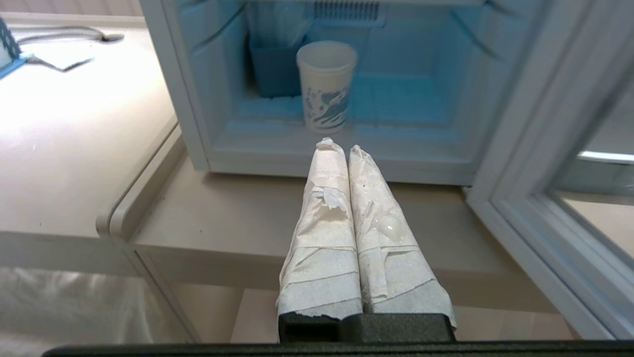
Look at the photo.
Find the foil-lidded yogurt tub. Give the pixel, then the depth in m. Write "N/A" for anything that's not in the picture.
N/A
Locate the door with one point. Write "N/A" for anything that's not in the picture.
(x=534, y=189)
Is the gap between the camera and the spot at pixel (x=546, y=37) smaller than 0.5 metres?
Yes
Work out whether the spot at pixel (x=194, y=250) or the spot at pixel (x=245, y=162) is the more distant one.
The spot at pixel (x=245, y=162)
